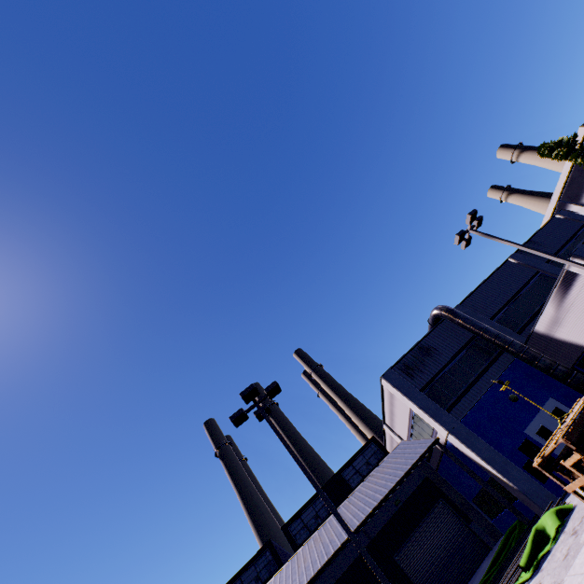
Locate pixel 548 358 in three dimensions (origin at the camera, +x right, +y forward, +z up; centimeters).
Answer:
(1548, 1787, -404)

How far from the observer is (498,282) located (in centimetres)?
2420

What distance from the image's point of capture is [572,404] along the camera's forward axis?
667 inches

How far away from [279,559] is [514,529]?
17.1m

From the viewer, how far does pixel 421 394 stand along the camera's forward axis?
62.8ft

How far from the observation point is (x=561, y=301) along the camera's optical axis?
16158mm

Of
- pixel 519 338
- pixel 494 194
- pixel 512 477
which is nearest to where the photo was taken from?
pixel 512 477

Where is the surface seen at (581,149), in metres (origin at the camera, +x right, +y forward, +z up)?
(25.78, 26.31, 12.61)

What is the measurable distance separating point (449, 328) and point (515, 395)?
5.83m

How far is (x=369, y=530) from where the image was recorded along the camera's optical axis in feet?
68.2

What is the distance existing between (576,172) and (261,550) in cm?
5852

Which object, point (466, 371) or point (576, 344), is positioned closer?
point (576, 344)

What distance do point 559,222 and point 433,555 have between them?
29336 millimetres

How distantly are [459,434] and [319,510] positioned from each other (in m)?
14.7

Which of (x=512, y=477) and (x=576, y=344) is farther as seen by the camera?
(x=576, y=344)

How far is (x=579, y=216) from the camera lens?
1062 inches

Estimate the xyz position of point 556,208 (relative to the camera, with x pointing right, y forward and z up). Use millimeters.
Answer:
(40460, 45237, 12704)

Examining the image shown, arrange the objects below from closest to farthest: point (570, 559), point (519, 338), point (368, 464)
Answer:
point (570, 559) < point (519, 338) < point (368, 464)

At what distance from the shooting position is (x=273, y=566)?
75.6ft

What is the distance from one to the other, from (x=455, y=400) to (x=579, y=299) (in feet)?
28.0

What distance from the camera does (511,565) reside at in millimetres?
12685

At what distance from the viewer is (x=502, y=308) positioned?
73.5 feet

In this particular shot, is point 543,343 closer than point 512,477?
No
